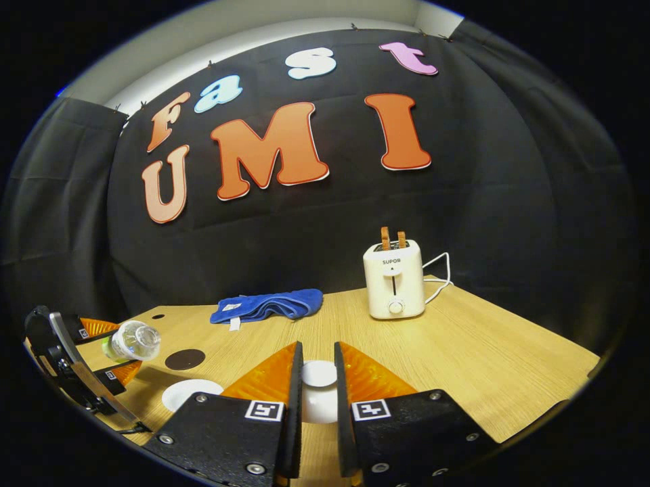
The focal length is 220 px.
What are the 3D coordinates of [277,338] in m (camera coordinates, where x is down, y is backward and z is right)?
(0.221, -0.394, -0.095)

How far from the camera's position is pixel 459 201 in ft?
1.64

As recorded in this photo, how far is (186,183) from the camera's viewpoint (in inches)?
24.47

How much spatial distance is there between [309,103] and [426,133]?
1.185 feet

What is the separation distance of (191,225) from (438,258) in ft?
2.61

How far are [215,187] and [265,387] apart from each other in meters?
0.68

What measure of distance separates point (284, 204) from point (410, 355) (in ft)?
1.69

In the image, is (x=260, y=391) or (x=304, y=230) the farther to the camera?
(x=304, y=230)

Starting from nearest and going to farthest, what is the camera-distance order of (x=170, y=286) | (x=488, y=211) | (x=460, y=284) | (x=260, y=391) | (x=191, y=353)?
(x=260, y=391)
(x=191, y=353)
(x=488, y=211)
(x=460, y=284)
(x=170, y=286)

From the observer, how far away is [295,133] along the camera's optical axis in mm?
555

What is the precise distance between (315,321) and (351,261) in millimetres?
223

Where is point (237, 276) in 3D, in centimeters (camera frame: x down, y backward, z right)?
(12.0, -64.9, -28.4)

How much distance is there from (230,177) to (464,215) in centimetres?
70.5

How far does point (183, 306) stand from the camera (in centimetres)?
67.9

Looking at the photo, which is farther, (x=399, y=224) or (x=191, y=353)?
(x=399, y=224)

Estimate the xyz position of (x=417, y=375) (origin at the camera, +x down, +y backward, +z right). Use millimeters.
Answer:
(187, -206, 120)

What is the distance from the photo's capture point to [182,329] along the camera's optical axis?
47.2cm

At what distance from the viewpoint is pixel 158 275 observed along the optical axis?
2.199ft

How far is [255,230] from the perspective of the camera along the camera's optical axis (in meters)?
0.62

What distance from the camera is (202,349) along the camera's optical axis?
1.172 feet

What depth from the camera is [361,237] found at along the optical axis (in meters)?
0.58

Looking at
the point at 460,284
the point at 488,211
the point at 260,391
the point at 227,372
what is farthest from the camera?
the point at 460,284

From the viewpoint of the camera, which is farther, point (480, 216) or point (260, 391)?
point (480, 216)
